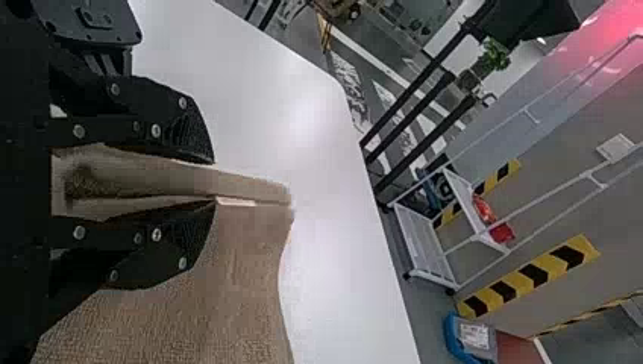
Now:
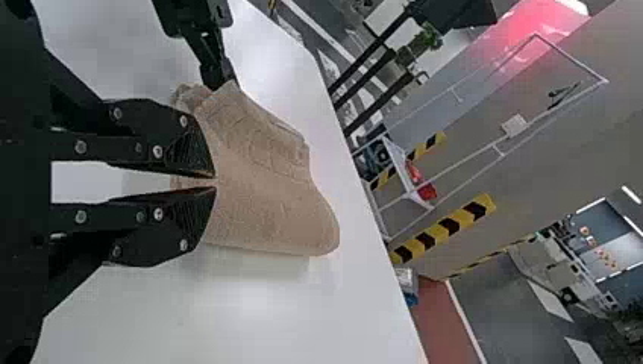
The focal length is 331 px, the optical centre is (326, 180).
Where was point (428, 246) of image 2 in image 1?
[507, 298]
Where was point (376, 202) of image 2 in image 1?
[441, 244]
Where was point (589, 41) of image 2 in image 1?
out of view
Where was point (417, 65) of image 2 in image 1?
[483, 88]
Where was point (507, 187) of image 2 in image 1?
[612, 227]
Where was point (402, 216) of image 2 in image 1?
[472, 260]
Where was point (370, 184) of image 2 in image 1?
[432, 221]
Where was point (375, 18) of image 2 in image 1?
[433, 44]
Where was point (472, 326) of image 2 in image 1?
out of view
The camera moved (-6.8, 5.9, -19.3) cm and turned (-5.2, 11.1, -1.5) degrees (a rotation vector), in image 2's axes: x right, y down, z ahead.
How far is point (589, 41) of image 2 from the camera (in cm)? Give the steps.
Same point in image 1: out of view, so can't triangulate
Estimated depth ≈ 190.4 cm
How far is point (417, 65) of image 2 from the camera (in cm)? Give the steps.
Same point in image 1: (483, 88)
Lens distortion: small
Corrected for the turn = (483, 88) rotated by (5.2, -11.1, 1.5) degrees = (416, 66)
Shift in x = 416 − 417 = -1 px, too small to triangulate
Estimated depth ≈ 1111.0 cm
